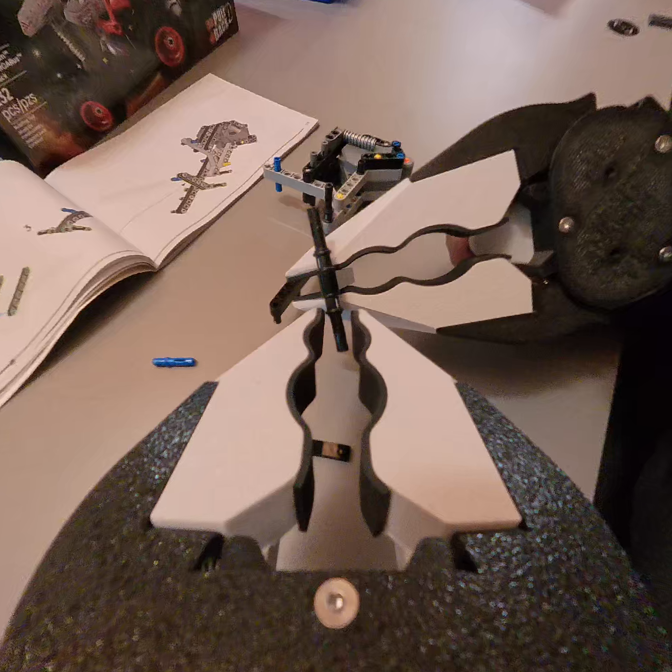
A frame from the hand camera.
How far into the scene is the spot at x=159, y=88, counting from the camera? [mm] approx. 349 mm
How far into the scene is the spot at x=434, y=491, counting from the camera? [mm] approx. 68 mm
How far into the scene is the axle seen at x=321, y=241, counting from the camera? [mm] approx. 153 mm
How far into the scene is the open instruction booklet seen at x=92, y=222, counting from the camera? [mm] approx. 244 mm
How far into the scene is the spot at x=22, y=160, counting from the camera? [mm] approx. 277 mm
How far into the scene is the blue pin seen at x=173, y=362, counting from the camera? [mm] approx. 222 mm
